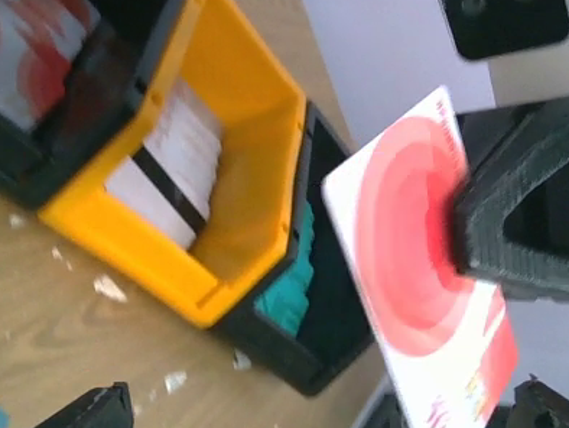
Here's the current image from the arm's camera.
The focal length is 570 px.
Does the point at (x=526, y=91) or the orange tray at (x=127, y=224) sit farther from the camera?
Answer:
That would be the orange tray at (x=127, y=224).
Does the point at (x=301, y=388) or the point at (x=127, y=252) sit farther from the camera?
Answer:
That would be the point at (x=301, y=388).
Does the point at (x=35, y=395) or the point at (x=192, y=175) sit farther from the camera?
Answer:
That would be the point at (x=192, y=175).
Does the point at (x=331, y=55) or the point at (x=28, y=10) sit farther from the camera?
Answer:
That would be the point at (x=331, y=55).
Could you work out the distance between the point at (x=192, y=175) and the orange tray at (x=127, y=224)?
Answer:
Around 97 mm.
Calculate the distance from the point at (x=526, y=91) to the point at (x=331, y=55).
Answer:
I'd say 526 mm.
